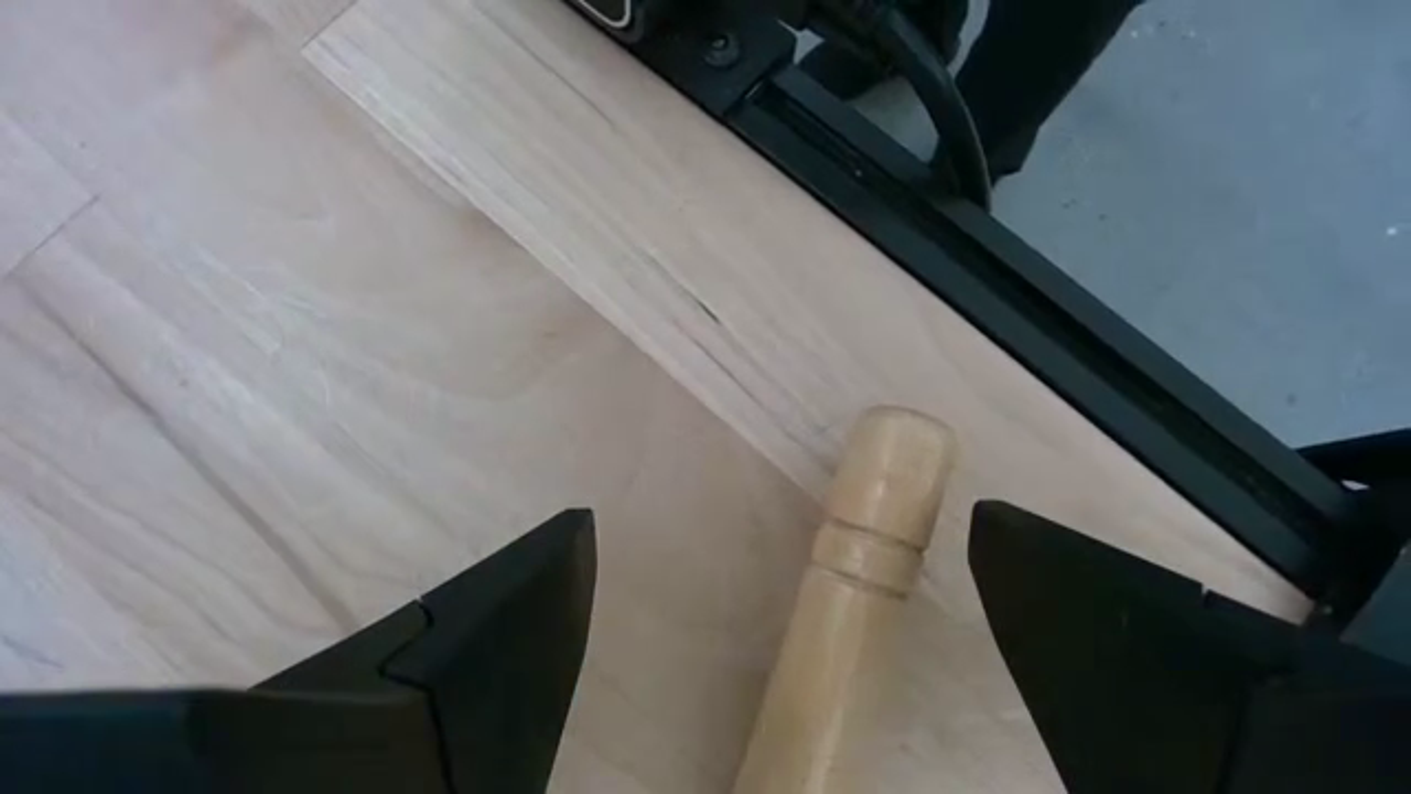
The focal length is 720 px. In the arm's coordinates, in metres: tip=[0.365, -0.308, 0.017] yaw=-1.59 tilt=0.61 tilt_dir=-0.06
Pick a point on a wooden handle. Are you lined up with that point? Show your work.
Wooden handle: at (852, 576)
Spot straight below the gripper: (770, 535)
Gap right in the picture ≈ 0.012 m
Gap up in the picture ≈ -0.007 m
Picture right, in the arm's axes = (cos(yaw), sin(yaw)) = (cos(-1.59), sin(-1.59)) = (-0.019, -1.000)
Picture up, in the arm's axes = (-sin(yaw), cos(yaw)) = (1.000, -0.019)
Move = gap right × picture right + gap up × picture up = 0.012 × (-0.019, -1.000) + (-0.007) × (1.000, -0.019) = (-0.007, -0.012) m
New position = tip + move = (0.365, -0.308) + (-0.007, -0.012) = (0.358, -0.320) m
Length of the move = √((-0.007)² + (-0.012)²) = 0.014 m
Lined up (within 0.02 m)? 0.014 < 0.02, so yes
